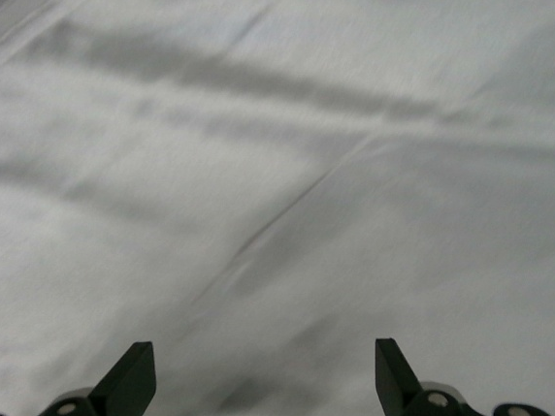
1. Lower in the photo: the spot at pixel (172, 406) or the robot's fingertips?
the spot at pixel (172, 406)
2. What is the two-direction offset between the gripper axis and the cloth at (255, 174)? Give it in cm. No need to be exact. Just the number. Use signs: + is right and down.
[-1, -7]
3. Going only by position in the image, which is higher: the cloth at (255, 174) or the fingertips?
the cloth at (255, 174)
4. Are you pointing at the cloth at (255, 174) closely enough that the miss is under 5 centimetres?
nope
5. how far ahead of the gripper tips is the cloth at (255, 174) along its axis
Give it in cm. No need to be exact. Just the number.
3
